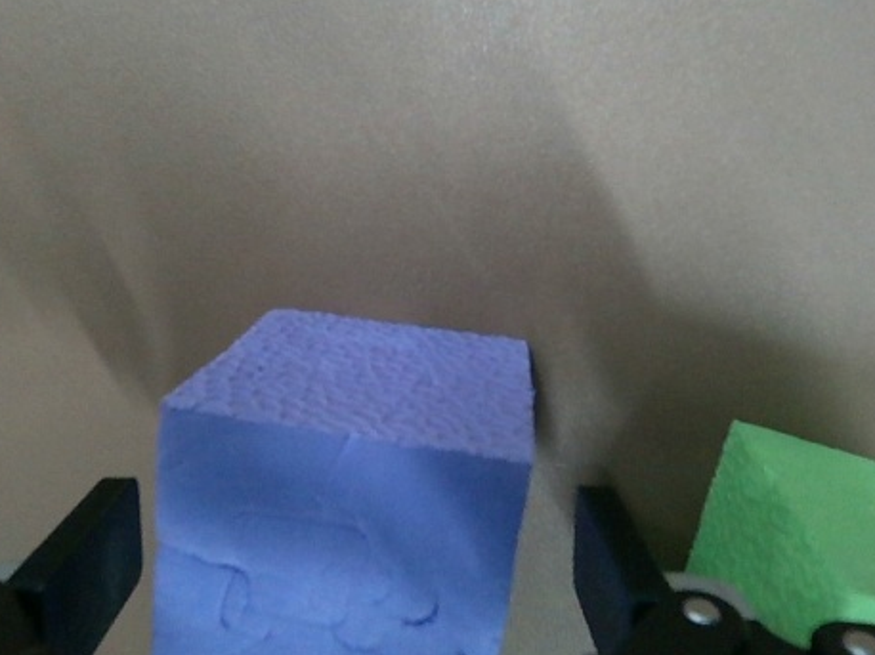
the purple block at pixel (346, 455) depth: 11.5 centimetres
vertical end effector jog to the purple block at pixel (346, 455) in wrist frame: up by 3.3 centimetres
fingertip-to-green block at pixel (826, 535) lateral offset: right by 8.0 centimetres
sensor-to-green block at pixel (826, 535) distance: 12.2 centimetres
